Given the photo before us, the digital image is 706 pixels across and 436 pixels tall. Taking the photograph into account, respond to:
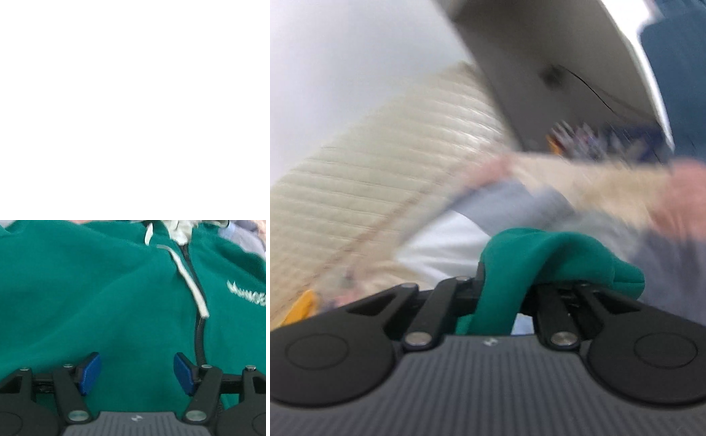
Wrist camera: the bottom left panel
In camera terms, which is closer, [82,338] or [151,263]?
[82,338]

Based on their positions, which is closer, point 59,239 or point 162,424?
point 162,424

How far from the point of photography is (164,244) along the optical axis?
1.081 feet

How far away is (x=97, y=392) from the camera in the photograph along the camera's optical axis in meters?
0.15

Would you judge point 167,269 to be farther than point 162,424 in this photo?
Yes

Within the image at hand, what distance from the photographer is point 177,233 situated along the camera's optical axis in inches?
14.96

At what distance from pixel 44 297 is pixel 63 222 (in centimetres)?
11.5

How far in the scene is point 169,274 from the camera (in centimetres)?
24.6

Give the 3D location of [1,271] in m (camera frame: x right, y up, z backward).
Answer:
(-0.121, 0.049, -0.148)

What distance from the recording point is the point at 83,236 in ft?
0.72

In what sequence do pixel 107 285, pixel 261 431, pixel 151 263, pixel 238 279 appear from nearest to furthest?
pixel 261 431 < pixel 107 285 < pixel 151 263 < pixel 238 279

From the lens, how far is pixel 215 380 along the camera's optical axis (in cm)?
8.7

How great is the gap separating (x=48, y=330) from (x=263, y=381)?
6.19 inches

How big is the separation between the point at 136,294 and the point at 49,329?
3.61 inches

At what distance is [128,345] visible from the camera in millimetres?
176

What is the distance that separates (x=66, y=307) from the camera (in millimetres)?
173

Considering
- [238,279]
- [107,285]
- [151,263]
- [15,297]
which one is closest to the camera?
[15,297]

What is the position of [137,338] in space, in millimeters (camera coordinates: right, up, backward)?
(4, -10, -183)

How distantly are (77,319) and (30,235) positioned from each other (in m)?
0.12

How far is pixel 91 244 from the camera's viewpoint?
0.22 meters

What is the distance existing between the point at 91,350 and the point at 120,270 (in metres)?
0.10

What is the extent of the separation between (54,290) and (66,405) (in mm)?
133

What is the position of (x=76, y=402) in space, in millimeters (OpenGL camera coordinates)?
(-22, -29, -71)
